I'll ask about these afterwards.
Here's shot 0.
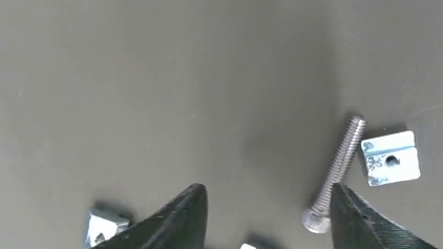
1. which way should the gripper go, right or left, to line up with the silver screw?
right
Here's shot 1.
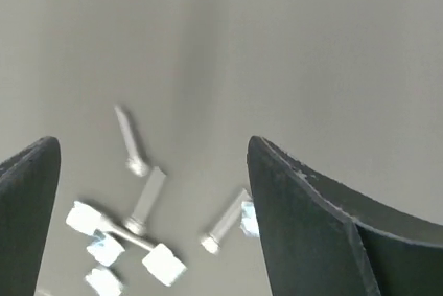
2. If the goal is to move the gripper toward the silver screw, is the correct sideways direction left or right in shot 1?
left
